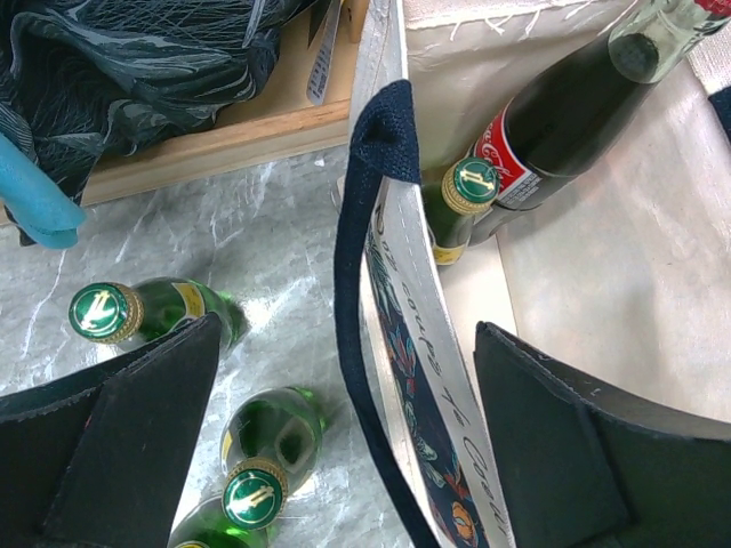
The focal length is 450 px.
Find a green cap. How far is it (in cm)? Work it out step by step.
Pixel: (255, 493)
Endpoints: (227, 484), (282, 503)
Size in pixels = √((282 - 227)² + (503 - 484)²) = 58 px
True size ≈ 2.5 cm
Depth = focal length × true size / size in pixels = 450 × 2.5 / 58 = 19.4 cm
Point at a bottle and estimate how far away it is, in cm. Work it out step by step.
Pixel: (569, 114)
Endpoints: (547, 69), (616, 138)
Size in pixels = √((616 - 547)² + (138 - 69)²) = 98 px
True size ≈ 4.8 cm
Depth = focal length × true size / size in pixels = 450 × 4.8 / 98 = 22.0 cm
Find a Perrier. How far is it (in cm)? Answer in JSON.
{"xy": [468, 188], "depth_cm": 22.5}
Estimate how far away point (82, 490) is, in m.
0.079
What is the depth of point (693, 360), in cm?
23.9
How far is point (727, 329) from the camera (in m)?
0.218
